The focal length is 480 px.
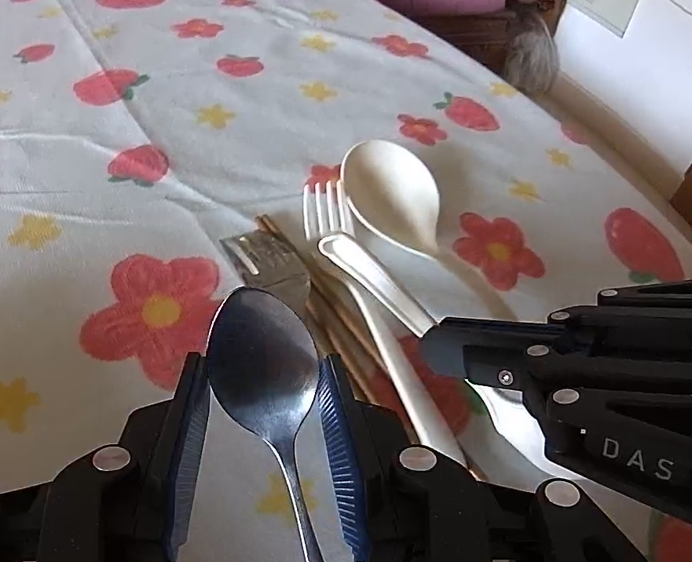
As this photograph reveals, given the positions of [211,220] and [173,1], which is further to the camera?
[173,1]

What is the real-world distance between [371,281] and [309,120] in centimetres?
14.1

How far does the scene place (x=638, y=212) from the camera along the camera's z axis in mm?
330

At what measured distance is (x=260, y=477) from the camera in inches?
6.40

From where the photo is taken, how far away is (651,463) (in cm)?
8.1

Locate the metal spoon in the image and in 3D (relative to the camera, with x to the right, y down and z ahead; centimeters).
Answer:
(266, 364), at (-2.1, 2.3, 13.1)

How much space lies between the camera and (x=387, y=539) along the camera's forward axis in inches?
2.77

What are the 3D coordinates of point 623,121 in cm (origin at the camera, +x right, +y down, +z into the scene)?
(101.0, -53.3, 144.9)

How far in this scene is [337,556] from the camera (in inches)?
5.94

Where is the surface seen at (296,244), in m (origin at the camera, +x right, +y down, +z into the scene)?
(-0.024, -0.018, 0.233)

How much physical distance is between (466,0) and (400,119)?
79.0cm

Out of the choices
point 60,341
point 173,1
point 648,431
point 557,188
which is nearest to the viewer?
point 648,431

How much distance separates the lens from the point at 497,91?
393 mm

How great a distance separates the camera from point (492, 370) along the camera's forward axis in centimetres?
15.1

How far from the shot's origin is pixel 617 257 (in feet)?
0.942

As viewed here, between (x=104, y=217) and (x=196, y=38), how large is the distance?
8.45 inches

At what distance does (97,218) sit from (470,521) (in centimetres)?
21.6

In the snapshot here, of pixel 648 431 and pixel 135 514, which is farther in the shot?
pixel 648 431
